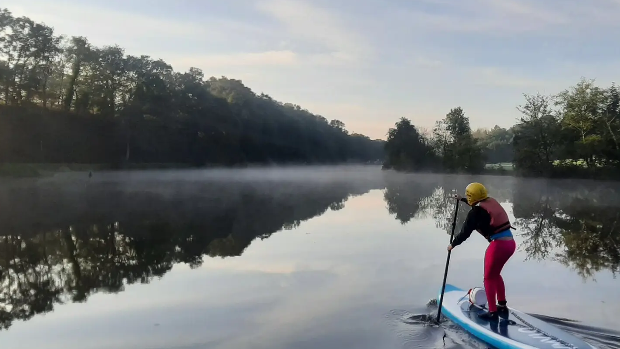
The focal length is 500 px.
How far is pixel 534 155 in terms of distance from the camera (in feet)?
150

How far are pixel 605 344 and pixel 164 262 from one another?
8.30 metres

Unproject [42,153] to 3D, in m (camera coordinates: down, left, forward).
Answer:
(-2.08, 26.36, 50.35)

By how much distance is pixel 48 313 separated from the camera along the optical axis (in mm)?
7530

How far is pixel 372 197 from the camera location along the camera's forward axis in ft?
90.3

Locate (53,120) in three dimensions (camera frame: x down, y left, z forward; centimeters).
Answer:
(-552, 2629, 5241)

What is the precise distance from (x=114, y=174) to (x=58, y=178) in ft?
31.5

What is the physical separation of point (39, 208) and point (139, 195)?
7026 millimetres

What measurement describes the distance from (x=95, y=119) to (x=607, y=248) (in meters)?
57.4

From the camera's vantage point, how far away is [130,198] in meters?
25.9

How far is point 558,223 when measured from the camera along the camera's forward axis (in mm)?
16353

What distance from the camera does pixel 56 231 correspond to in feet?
48.5

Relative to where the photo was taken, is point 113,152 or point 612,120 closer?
point 612,120

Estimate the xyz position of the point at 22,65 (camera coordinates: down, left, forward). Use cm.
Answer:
(-1098, 2875, 5113)

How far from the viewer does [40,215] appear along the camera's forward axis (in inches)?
721

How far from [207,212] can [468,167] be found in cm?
4281

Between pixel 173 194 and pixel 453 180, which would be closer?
pixel 173 194

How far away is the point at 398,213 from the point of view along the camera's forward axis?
19.6 metres

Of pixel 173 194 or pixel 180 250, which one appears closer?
pixel 180 250

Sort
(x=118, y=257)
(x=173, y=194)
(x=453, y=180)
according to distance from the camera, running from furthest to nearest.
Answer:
(x=453, y=180), (x=173, y=194), (x=118, y=257)

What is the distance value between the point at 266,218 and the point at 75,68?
164 ft

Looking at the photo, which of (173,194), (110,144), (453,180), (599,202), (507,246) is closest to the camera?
(507,246)

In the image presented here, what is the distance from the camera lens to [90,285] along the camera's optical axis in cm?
911
